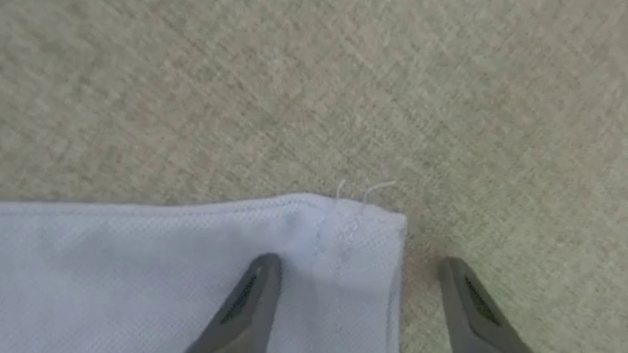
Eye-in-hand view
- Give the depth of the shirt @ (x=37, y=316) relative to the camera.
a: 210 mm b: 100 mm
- b
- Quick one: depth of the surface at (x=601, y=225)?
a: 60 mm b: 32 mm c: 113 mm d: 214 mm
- c
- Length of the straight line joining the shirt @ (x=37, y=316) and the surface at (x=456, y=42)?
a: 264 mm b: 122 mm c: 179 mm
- b
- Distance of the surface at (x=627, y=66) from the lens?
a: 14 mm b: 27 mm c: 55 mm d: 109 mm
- d
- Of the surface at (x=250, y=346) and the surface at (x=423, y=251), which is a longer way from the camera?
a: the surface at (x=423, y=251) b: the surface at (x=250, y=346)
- a
